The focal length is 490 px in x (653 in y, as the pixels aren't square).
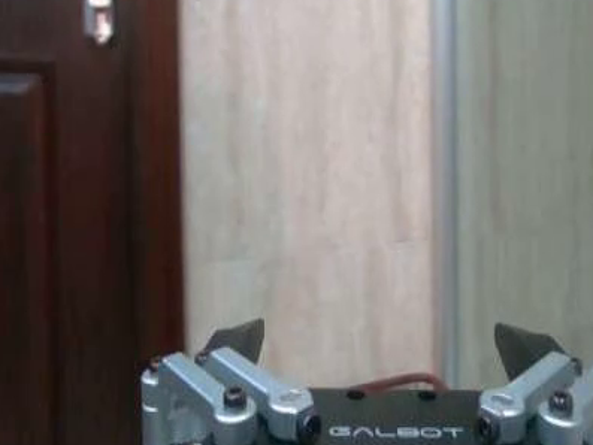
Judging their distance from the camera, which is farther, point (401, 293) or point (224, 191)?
point (401, 293)

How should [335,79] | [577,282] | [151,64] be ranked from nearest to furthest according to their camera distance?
1. [577,282]
2. [151,64]
3. [335,79]

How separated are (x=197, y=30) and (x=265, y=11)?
0.388 feet

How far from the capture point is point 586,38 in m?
0.652

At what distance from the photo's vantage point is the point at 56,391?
88.2cm

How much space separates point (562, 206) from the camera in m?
0.705

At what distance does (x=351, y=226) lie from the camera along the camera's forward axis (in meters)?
0.921

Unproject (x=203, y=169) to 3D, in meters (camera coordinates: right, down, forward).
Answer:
(-0.150, -0.068, 0.832)

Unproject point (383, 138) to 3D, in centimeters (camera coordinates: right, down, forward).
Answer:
(17.0, -12.4, 93.1)

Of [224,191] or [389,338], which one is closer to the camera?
[224,191]

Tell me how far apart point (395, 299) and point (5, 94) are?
719 mm

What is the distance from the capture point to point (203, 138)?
828mm

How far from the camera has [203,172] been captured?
0.832 metres

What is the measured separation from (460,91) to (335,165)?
291mm

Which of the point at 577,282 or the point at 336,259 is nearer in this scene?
the point at 577,282

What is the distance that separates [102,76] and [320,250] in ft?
1.434

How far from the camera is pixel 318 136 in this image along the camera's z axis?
0.890 metres

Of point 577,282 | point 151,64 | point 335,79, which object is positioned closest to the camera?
point 577,282

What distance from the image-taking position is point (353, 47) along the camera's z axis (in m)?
0.902

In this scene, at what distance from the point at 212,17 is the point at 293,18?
14.1 centimetres

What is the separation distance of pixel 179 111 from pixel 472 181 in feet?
1.856

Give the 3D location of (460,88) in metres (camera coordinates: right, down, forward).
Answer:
(0.336, -0.205, 0.952)

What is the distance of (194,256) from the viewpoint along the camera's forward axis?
2.748 ft
